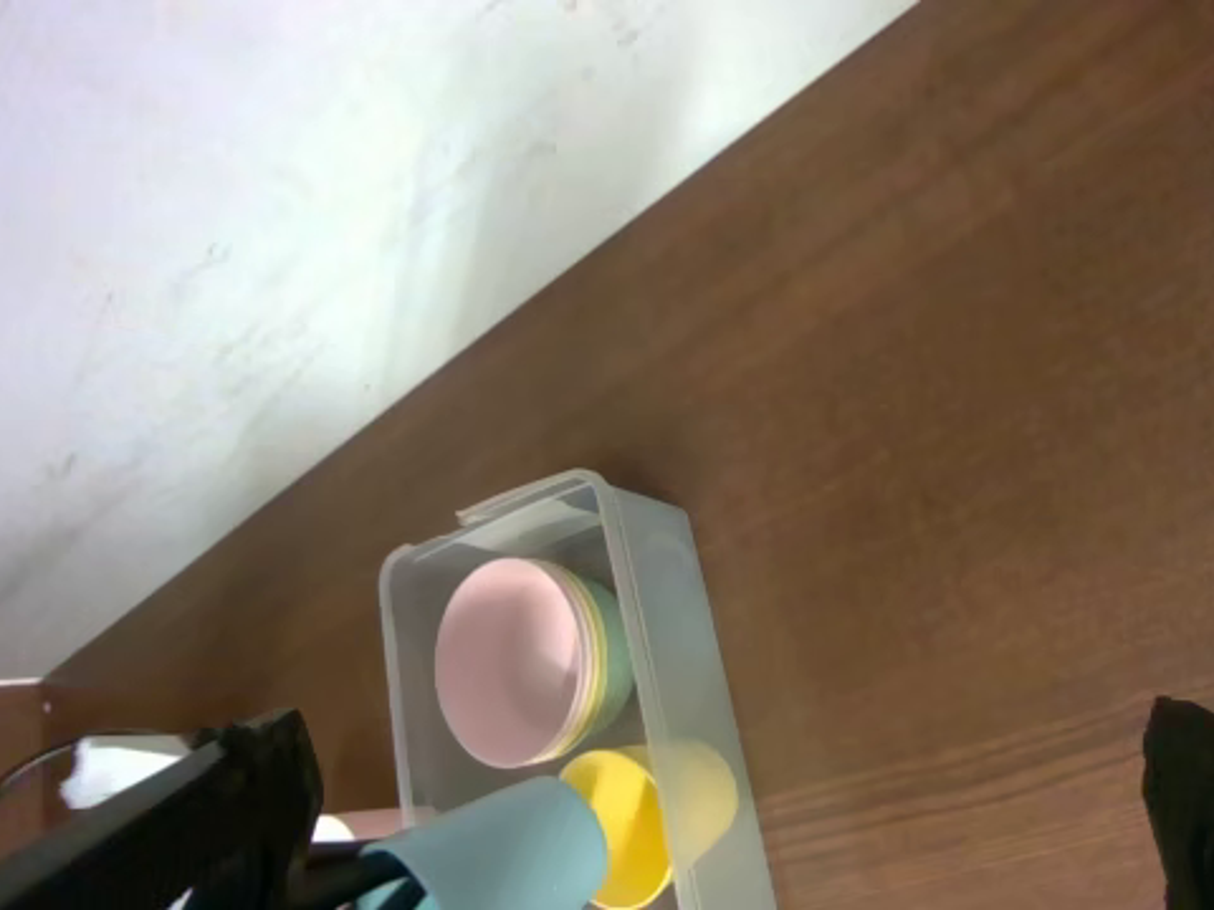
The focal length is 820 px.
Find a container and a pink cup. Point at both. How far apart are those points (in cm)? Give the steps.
Container: at (575, 521), depth ≈ 49.9 cm
Pink cup: at (512, 671), depth ≈ 49.7 cm
Gap across the image ≈ 9.8 cm
Depth gap = 49.9 − 49.7 = 0.2 cm
Total distance = √(gap across the image² + depth gap²) = √(9.8² + 0.2²) = 9.8 cm
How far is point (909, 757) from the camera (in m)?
0.419
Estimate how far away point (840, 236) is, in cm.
48.7
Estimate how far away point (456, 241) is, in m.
0.545
